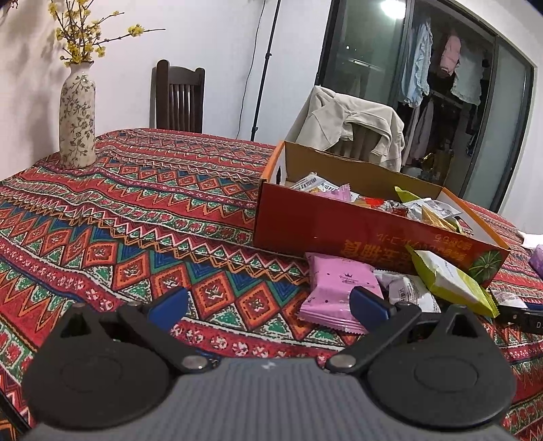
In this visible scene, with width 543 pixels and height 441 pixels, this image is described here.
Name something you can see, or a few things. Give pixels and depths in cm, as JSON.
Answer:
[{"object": "floral vase", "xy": [77, 115], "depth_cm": 30.4}, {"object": "pink packet", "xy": [336, 292], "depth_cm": 18.5}]

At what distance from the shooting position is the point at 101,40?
0.386 m

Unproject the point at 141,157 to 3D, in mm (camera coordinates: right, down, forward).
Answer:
(-248, -132, 435)

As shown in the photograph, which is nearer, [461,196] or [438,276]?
[438,276]

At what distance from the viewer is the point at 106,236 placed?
210 mm

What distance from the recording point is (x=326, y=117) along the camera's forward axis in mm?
1097

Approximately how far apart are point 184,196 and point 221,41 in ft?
4.011

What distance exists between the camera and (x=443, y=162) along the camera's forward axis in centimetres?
321.1

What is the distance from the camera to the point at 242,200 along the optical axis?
0.342 m

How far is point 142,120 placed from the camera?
2.332 feet

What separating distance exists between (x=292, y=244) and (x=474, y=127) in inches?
153.69

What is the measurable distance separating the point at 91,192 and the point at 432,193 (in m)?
0.564

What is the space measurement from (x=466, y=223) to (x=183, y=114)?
1.020 meters

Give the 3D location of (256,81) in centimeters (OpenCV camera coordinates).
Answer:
(-8.9, -101.2, 157.5)

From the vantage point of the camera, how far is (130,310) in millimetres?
83

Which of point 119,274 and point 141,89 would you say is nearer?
point 119,274

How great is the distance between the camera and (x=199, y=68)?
96.8cm

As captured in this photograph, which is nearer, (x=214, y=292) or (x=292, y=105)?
(x=214, y=292)
